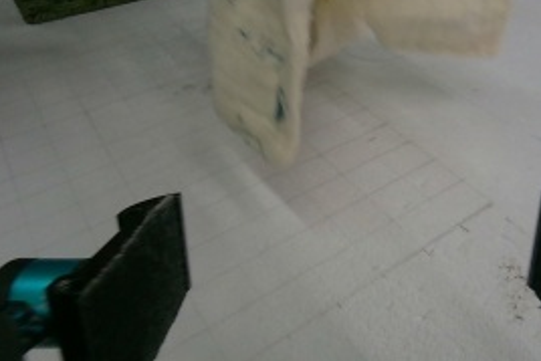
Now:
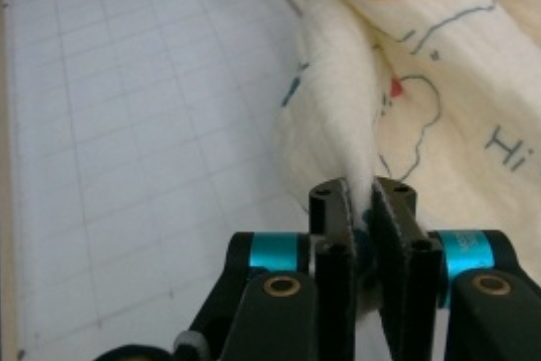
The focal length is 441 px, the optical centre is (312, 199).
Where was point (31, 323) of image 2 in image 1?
out of view
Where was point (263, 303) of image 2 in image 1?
on the gripper
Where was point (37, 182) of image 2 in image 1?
out of view
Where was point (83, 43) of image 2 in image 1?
out of view
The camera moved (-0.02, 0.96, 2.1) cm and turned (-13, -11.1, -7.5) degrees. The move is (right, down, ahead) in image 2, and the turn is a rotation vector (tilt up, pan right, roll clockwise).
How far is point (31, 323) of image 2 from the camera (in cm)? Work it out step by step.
Same point in image 1: out of view, so can't triangulate
Depth by eye ≈ 14.1 cm
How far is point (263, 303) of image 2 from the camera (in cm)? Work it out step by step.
Same point in image 1: it moves with the camera, so can't triangulate
Depth by eye ≈ 6.4 cm
